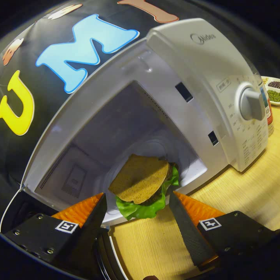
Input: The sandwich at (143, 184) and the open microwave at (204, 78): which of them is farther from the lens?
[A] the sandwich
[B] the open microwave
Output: [A] the sandwich
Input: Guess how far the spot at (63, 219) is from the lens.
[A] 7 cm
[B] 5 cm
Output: [A] 7 cm
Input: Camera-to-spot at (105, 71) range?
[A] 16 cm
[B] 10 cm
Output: [B] 10 cm
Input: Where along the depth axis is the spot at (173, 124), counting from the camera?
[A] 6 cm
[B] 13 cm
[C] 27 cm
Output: [B] 13 cm
